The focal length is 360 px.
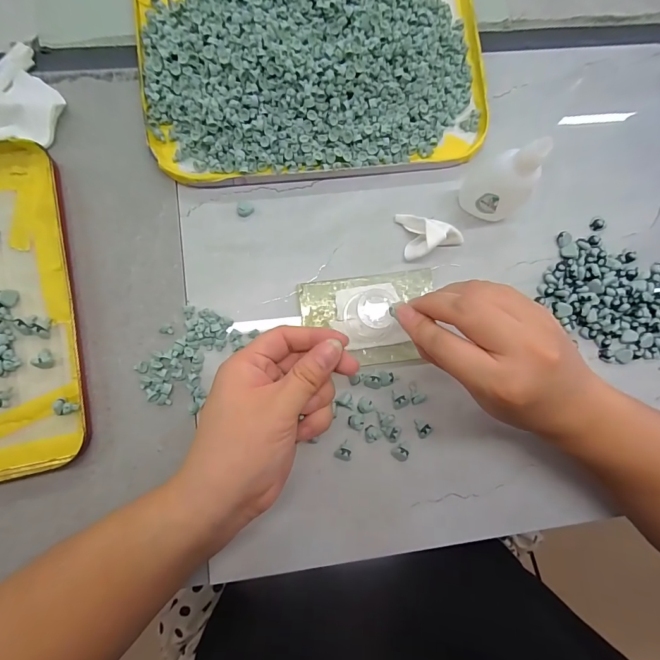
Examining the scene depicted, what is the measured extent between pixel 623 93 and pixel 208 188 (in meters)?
0.37

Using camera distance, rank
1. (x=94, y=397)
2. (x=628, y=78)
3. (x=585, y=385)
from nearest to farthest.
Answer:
(x=585, y=385) < (x=94, y=397) < (x=628, y=78)

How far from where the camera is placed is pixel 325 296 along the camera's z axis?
0.28 meters

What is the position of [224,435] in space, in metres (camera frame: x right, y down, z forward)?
(-0.056, 0.056, 0.192)

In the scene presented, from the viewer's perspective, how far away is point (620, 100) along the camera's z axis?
0.32 meters

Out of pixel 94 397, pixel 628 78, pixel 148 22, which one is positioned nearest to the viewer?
pixel 94 397

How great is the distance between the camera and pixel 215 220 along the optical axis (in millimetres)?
287

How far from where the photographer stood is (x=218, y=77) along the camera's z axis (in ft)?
0.91

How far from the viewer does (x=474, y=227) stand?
302mm

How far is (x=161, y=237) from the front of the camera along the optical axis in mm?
284

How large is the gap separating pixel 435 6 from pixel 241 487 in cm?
39.6

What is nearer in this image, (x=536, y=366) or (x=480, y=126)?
(x=536, y=366)

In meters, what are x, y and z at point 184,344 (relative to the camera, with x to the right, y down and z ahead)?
(-0.107, 0.011, 0.269)

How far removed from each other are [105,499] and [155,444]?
49 mm

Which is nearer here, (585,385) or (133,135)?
(585,385)

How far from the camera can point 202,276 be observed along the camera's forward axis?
0.28m

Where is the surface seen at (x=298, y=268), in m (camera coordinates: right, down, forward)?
(-0.025, -0.049, 0.289)

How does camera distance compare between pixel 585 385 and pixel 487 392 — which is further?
pixel 585 385

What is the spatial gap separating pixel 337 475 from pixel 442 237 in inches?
7.62

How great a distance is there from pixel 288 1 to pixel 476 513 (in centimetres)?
42.2

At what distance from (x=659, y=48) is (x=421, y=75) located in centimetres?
23.9

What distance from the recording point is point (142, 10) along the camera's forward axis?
0.967 feet

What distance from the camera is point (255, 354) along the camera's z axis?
0.22m
